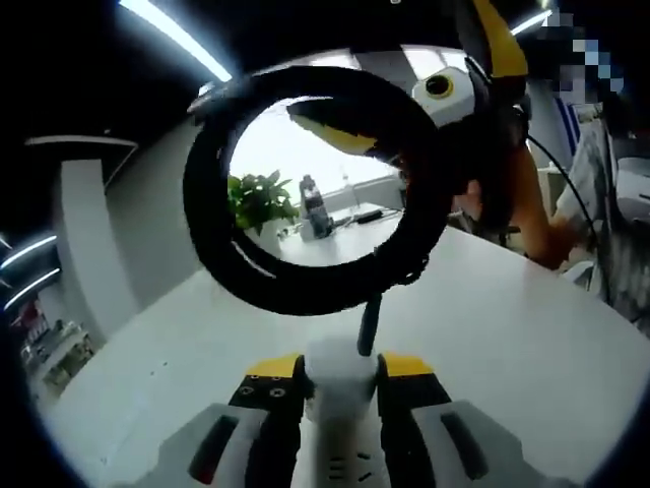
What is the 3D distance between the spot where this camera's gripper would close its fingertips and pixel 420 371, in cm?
5.9

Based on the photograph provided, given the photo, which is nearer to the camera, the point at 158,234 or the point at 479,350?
the point at 479,350

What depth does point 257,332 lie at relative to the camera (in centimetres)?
27.0

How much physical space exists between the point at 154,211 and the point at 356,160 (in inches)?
101.38

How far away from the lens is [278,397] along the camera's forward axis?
0.220ft

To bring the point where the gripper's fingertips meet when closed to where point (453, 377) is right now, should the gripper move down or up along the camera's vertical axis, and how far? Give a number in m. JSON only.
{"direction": "down", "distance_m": 0.042}

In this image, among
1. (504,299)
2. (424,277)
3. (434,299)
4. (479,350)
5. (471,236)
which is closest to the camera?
(479,350)

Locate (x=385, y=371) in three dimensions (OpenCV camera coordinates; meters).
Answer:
(0.023, 0.053, 0.088)

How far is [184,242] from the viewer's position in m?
2.133

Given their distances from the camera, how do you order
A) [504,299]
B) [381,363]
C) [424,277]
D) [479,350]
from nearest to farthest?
[381,363], [479,350], [504,299], [424,277]

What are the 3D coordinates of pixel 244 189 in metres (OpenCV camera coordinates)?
(-0.353, -0.260, 0.757)

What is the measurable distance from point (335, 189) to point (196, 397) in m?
2.246

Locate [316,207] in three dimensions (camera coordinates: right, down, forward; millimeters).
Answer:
(-69, -180, 785)

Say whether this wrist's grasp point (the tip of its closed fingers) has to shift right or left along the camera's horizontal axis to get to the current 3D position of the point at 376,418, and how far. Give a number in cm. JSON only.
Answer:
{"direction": "right", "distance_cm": 3.2}

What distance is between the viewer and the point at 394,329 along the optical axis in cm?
21.1

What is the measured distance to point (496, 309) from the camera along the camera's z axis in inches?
6.81

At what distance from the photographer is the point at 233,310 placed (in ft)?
1.221

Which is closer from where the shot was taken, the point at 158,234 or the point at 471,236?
the point at 471,236

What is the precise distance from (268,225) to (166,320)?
0.498 metres

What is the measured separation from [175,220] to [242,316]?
2.526m

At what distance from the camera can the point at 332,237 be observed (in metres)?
0.761

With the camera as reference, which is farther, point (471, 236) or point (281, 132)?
point (281, 132)

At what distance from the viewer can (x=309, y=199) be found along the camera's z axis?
30.48 inches

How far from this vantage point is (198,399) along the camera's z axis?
155 millimetres

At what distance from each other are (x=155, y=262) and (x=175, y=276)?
376mm

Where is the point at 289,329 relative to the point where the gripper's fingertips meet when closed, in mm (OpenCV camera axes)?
(-56, 45, 139)

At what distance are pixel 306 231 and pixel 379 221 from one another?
299mm
